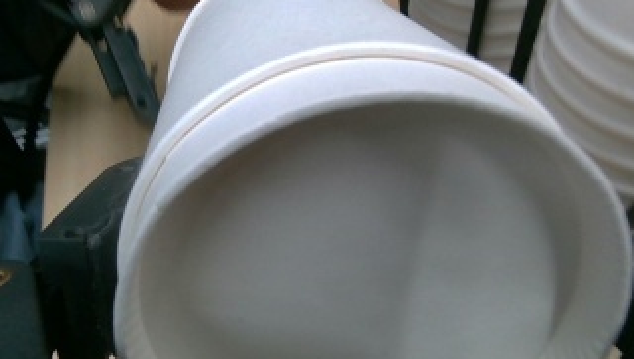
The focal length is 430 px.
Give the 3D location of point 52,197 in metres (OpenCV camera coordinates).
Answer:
(-0.188, 0.013, 0.289)

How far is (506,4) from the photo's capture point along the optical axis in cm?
20.0

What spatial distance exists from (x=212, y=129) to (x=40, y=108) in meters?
0.372

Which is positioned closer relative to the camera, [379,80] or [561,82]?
[379,80]

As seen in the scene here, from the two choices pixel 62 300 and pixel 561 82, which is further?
pixel 561 82

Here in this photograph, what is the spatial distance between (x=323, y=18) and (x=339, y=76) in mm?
19

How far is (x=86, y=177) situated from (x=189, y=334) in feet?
0.878

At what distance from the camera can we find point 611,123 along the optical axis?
14.4 cm

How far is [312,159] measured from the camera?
6.1 centimetres

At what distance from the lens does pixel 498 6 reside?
7.94 inches

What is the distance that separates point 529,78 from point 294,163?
0.154 m

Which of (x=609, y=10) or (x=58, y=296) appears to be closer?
(x=58, y=296)

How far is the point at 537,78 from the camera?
0.561 feet

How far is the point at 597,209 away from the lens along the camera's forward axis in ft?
0.214

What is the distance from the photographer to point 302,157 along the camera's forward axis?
2.39 inches

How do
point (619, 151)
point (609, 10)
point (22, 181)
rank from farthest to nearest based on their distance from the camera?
point (22, 181) → point (619, 151) → point (609, 10)

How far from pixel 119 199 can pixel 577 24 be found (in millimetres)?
142

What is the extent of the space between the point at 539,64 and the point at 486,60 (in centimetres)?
6.3

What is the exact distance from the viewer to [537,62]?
6.68 inches

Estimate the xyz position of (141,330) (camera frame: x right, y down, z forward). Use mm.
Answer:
(-28, 24, 67)

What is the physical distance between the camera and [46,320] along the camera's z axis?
6.0cm

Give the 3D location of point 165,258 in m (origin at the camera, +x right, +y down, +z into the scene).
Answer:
(-0.023, 0.012, 0.064)

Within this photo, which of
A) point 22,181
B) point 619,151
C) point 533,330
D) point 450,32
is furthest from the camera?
point 22,181
